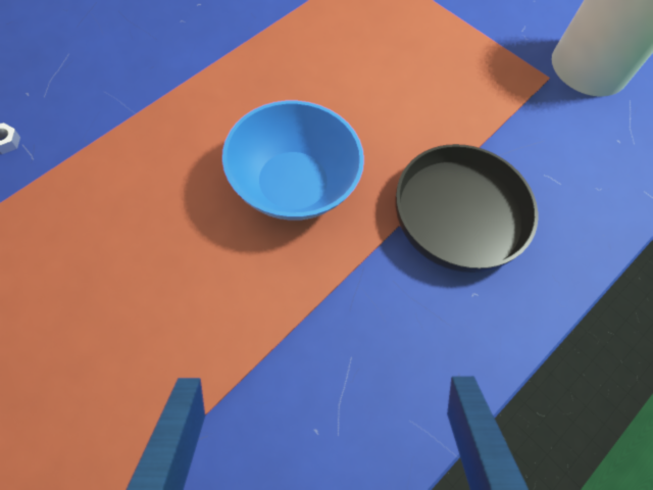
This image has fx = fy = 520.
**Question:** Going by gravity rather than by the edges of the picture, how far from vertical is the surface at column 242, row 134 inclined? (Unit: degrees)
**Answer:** 20

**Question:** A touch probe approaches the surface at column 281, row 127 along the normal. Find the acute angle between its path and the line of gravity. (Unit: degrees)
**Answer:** 57

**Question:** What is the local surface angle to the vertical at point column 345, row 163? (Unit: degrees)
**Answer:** 33

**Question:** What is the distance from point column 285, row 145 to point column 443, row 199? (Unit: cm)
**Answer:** 13

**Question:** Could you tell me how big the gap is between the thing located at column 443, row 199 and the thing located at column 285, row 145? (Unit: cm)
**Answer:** 3

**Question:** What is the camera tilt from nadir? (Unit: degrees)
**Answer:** 27

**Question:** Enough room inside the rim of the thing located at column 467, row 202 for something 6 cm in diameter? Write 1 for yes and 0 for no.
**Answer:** 1

